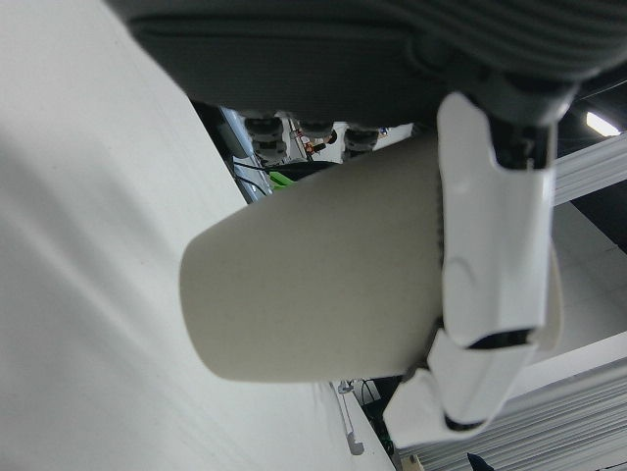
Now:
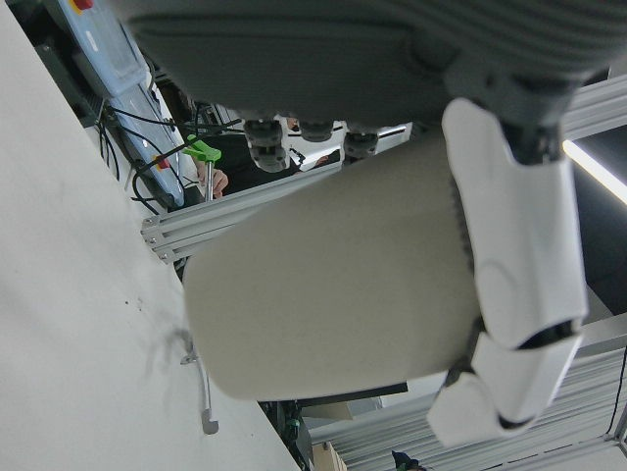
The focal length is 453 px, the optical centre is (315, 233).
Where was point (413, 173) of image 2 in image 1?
moved
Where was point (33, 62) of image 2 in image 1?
[210, 142]
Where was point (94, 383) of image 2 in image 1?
[296, 416]
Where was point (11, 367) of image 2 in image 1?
[263, 409]
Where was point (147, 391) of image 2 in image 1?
[319, 419]
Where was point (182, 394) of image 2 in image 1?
[334, 419]
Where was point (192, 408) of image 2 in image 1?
[341, 431]
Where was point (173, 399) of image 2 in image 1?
[332, 425]
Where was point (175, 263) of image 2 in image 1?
hidden
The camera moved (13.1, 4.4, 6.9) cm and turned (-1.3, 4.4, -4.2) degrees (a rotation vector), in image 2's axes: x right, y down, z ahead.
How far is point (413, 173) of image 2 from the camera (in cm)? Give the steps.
Same point in image 1: it moved, so can't triangulate
Depth ≈ 10.9 cm
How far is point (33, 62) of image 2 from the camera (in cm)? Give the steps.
Same point in image 1: (210, 142)
Lens distortion: small
Corrected for the turn = (210, 142) rotated by (1.3, -4.4, 4.2) degrees = (180, 120)
Parallax in x = 180 − 33 = 147 px
Pixels from centre = 180 − 315 = -135 px
Depth = (focal length × move right − pixels from centre × move ahead) ÷ parallax = (453 × 13.1 − (-135) × 6.9) ÷ 147 = (5934.3 − (-931.5)) ÷ 147 = 6865.8 ÷ 147 = 46.7 cm
